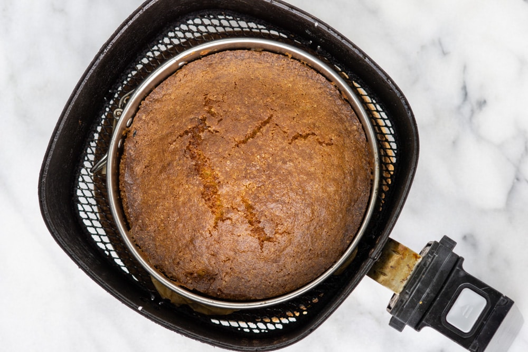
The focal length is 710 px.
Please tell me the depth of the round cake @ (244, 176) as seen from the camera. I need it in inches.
The round cake @ (244, 176) sits about 17.9 in away.
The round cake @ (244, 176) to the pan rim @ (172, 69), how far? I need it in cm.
Roughly 9.5 cm in a straight line.
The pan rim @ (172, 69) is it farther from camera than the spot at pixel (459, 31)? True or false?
False
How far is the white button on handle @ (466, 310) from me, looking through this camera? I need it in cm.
Roughly 47.5 cm.
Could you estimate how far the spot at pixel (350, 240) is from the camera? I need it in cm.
Approximately 49.4 cm.
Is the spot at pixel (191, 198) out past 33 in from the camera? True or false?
False
